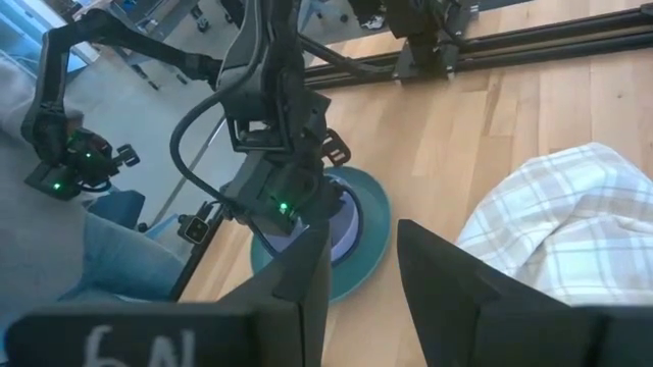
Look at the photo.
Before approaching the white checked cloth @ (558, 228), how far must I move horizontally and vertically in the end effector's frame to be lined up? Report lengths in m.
right by 0.250 meters, down by 0.121 meters

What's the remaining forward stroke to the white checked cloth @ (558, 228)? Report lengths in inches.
9.1 inches

